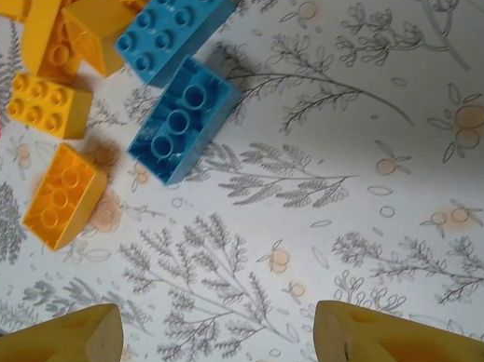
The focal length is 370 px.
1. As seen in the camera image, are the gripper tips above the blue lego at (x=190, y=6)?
No.
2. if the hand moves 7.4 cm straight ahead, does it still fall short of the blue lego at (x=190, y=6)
Yes.
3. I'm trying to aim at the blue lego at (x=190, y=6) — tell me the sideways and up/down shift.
1.2 cm to the left, then 7.4 cm up.
